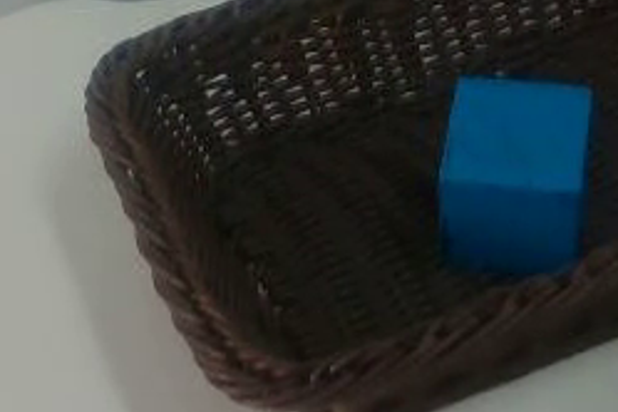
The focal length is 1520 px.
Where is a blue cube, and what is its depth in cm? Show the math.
Pixel: (512, 184)
Edge pixels: (504, 271), (520, 81)
Size in the image = sqrt((520 - 504)**2 + (271 - 81)**2) = 191 px
True size ~ 6.9 cm
Depth = focal length * true size / size in the image = 1520 * 6.9 / 191 = 54.9 cm
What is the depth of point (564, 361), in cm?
54.5
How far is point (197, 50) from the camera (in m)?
0.581
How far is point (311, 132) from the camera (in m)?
0.612
